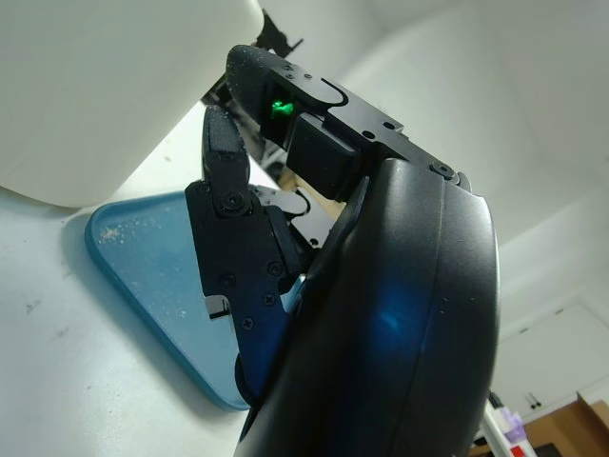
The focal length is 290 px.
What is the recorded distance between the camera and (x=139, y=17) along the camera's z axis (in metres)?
0.129

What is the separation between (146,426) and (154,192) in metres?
0.189

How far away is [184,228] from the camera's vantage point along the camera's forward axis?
0.260 m

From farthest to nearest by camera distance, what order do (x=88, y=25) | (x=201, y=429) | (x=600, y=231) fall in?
(x=600, y=231), (x=201, y=429), (x=88, y=25)

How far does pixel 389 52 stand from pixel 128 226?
412.4 centimetres

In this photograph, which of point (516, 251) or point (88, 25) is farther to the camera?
point (516, 251)

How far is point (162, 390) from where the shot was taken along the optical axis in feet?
0.540

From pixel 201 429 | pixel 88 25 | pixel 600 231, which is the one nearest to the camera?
pixel 88 25

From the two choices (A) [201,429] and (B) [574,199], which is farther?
(B) [574,199]

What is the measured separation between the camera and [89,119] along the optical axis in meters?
0.151

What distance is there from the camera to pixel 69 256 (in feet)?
0.551

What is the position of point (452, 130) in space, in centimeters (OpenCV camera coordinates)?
(193.5, -113.5, 348.4)

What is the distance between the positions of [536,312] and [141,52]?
4281 millimetres

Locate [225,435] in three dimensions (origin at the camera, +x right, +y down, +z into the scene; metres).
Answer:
(-0.043, 0.134, 0.180)

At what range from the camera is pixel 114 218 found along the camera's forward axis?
204 mm

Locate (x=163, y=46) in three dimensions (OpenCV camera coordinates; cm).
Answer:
(-6.5, -8.8, 14.0)

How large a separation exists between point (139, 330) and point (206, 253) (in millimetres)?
134

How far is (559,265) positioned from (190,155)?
4.165 m

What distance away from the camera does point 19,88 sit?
0.426 ft

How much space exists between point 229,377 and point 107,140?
0.173 m

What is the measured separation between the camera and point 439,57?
3366 millimetres

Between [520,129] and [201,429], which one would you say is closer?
[201,429]

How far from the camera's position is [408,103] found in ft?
11.649
